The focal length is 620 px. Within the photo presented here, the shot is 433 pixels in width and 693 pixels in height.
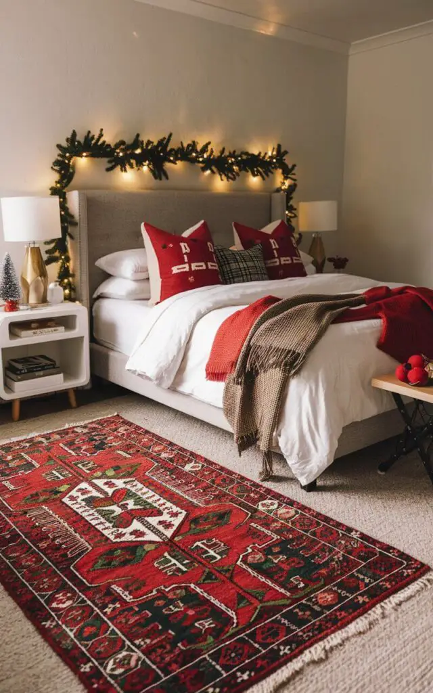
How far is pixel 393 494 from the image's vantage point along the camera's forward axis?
266 centimetres

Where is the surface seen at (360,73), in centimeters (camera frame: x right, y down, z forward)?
(129, -245, 553)

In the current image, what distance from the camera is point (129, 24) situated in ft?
13.6

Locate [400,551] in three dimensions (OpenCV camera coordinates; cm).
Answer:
(67, 74, 222)

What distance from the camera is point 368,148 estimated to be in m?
5.58

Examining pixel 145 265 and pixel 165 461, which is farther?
pixel 145 265

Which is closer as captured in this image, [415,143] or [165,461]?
[165,461]

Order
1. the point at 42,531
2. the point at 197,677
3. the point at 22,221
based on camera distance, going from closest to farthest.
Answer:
the point at 197,677, the point at 42,531, the point at 22,221

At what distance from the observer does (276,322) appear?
9.23 feet

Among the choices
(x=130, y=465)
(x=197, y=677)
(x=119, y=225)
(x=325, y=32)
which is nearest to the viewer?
(x=197, y=677)

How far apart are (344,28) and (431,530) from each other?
4.30 meters

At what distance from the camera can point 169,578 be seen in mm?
2068

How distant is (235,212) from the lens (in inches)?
191

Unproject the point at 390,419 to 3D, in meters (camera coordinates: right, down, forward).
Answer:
(0.83, 0.35, 2.95)

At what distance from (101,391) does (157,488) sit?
1.61m

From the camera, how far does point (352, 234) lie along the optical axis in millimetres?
5883

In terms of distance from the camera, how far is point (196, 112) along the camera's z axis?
183 inches

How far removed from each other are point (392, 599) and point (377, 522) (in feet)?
1.60

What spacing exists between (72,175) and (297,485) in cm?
252

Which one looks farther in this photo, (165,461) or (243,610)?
(165,461)

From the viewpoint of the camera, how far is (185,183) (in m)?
4.68

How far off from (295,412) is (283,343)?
11.9 inches

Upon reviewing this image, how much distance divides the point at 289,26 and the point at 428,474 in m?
3.91
